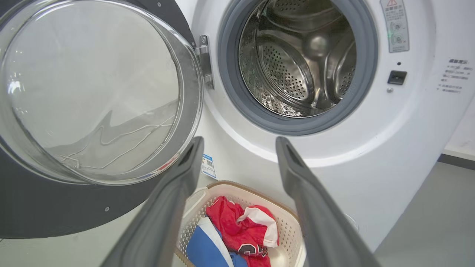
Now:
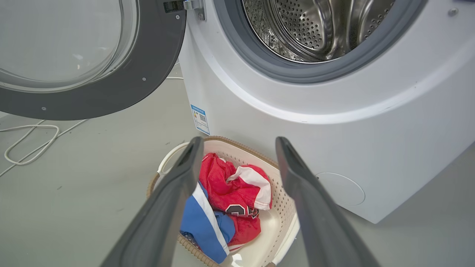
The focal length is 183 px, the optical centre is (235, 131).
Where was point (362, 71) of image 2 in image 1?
[337, 127]
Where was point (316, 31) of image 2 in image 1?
[300, 85]
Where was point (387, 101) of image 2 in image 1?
[360, 148]
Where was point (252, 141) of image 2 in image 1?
[256, 182]
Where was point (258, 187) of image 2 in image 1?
[265, 226]
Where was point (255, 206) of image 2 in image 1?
[264, 244]
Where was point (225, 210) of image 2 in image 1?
[237, 250]
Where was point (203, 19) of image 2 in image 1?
[212, 88]
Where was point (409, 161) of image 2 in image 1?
[386, 193]
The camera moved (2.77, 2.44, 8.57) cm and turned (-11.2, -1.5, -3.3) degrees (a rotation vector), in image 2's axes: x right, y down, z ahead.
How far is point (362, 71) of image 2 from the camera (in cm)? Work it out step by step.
Match in image 1: (337, 127)
Lens distortion: small
With the camera's turn undone = (337, 127) rotated by (11.2, 1.5, 3.3) degrees = (347, 97)
Disparity in y = 97 - 71 = 26 px
Pixels from centre = 97 - 131 = -34 px
Depth = (focal length · move down - pixels from centre · move ahead) / disparity = (183 · 2.44 - (-34) · 8.57) / 26 = (446.52 - (-291.38)) / 26 = 737.9 / 26 = 28.4 cm
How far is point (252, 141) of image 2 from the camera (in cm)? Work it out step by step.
Match in image 1: (256, 182)
Lens distortion: small
With the camera's turn undone = (256, 182) rotated by (11.2, 1.5, 3.3) degrees = (258, 146)
Disparity in x = 258 - 252 = 6 px, too small to triangulate
Depth by eye ≈ 52.1 cm
